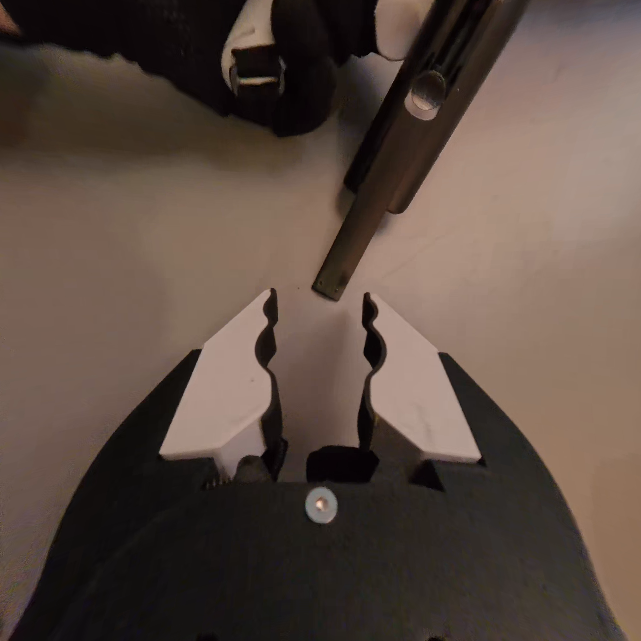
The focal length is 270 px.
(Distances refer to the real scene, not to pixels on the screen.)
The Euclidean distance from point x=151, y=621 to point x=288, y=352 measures 12.7 centimeters.
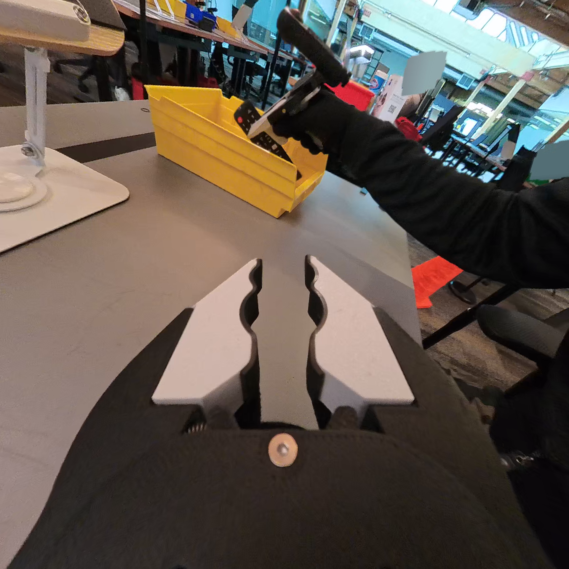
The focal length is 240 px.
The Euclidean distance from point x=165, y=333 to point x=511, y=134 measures 495.8 centimeters.
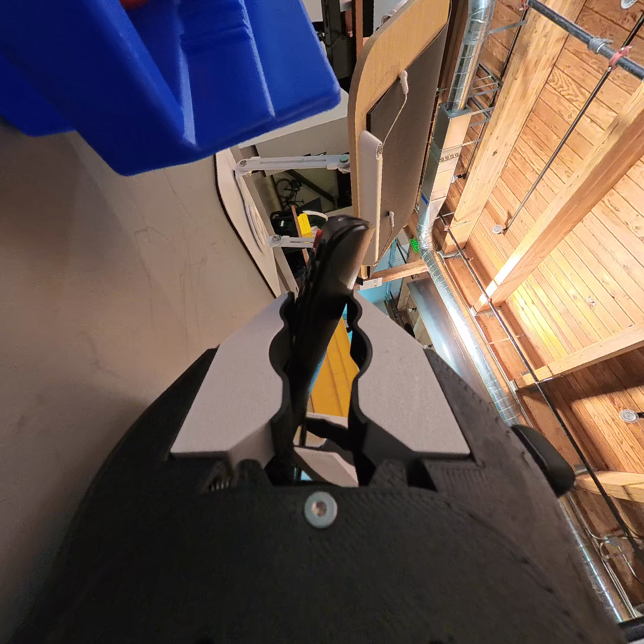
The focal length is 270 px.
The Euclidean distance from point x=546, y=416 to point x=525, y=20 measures 451.5 centimeters.
